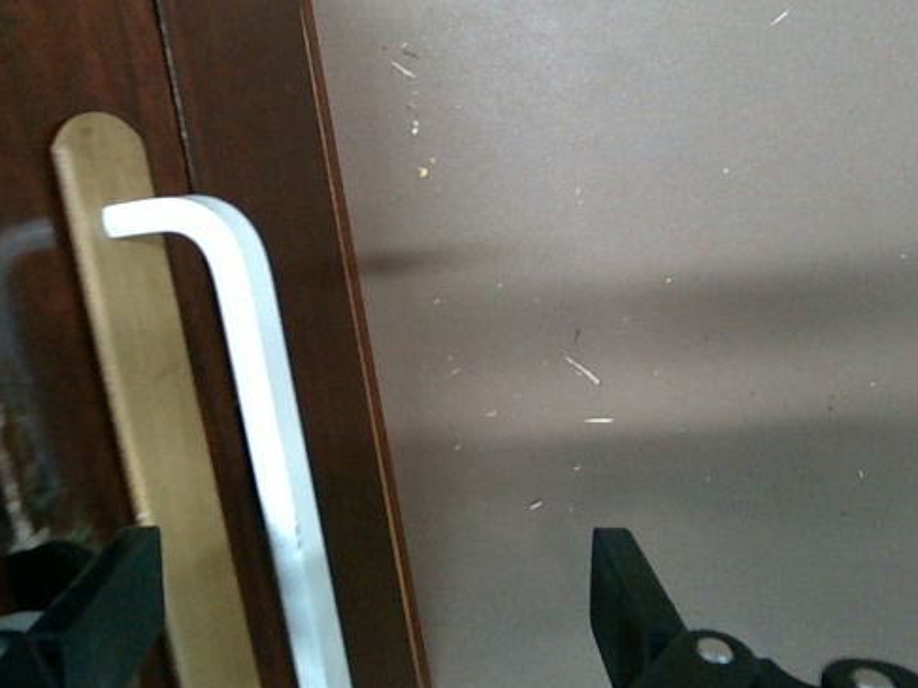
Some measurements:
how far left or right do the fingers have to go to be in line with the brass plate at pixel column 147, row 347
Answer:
0.052 m left
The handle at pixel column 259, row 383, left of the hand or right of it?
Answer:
left
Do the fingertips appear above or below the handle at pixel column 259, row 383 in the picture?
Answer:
below
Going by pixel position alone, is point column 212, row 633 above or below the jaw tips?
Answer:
below
